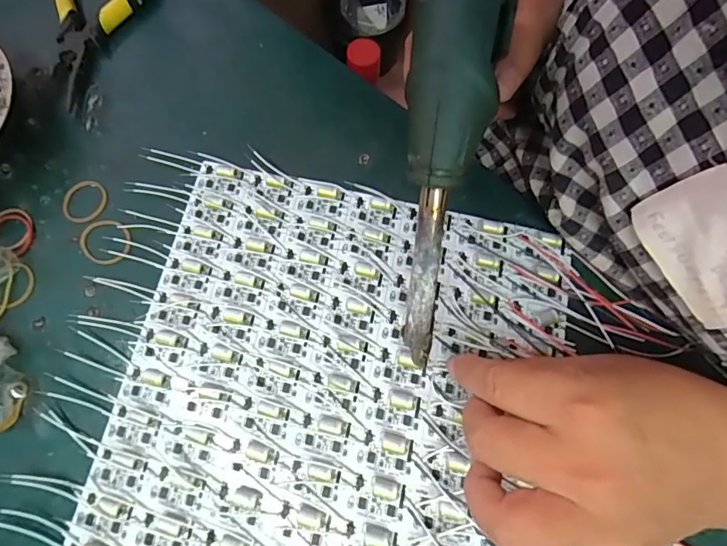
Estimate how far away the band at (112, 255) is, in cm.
29.0
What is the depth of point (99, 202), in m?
0.298
